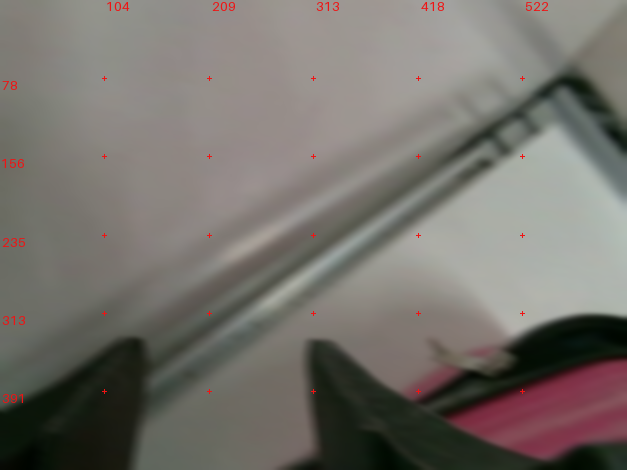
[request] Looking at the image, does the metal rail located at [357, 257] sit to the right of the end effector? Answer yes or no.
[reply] Yes
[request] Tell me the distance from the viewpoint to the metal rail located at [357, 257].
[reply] About 39.0 cm
